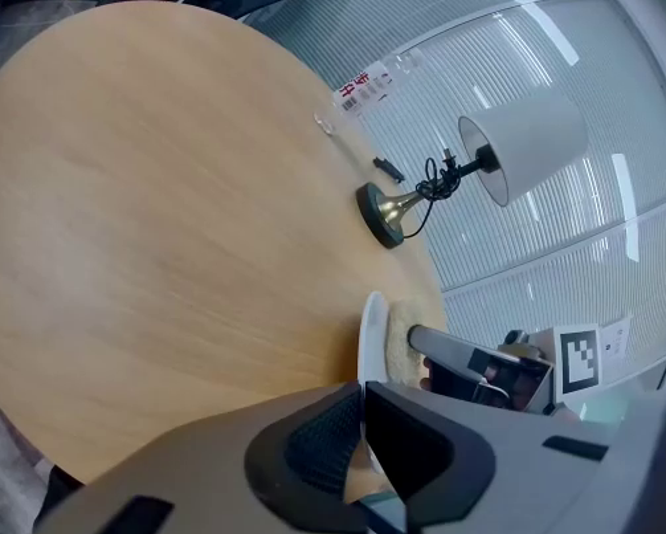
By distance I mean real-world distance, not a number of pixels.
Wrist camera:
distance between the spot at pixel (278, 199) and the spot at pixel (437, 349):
8.0 inches
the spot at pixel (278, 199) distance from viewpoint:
7.3 inches
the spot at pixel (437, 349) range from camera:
6.2 inches
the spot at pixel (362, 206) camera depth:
12.6 inches
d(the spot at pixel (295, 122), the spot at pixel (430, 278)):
20.7 inches
